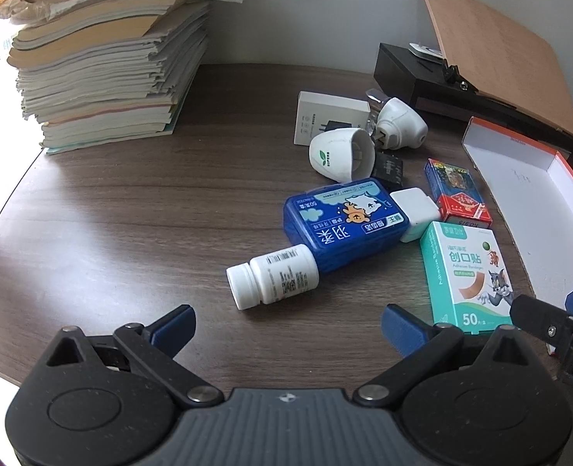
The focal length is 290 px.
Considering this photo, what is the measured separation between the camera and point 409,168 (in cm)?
30.7

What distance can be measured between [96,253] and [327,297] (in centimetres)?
19.7

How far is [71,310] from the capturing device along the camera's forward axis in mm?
177

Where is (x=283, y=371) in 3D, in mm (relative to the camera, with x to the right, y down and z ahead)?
(-2, 87, 168)

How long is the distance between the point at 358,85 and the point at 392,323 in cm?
45.6

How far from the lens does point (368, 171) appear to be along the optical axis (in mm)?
263

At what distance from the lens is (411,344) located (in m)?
0.103

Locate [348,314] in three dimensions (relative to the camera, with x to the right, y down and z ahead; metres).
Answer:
(0.044, 0.057, 0.196)

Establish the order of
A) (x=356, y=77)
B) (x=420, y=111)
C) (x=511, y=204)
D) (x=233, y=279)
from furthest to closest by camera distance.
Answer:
(x=356, y=77), (x=420, y=111), (x=511, y=204), (x=233, y=279)

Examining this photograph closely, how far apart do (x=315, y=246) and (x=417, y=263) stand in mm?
99

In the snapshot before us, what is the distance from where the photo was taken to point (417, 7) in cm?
38.5

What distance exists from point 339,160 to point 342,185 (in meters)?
0.028

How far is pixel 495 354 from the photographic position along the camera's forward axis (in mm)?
68

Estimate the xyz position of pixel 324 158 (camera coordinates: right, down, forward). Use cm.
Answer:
(3.5, -6.8, 25.7)

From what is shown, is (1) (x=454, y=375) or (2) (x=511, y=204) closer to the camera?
(1) (x=454, y=375)

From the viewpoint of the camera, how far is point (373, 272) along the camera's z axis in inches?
8.63

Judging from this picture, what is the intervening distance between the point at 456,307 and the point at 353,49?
512mm

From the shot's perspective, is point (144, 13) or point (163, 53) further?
point (163, 53)

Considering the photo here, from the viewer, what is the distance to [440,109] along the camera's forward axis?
0.407 metres

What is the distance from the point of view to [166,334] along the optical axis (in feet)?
0.352

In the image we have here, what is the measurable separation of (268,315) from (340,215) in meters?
0.089

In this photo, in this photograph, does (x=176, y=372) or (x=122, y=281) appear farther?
(x=122, y=281)

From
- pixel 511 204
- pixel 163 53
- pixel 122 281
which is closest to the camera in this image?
pixel 122 281
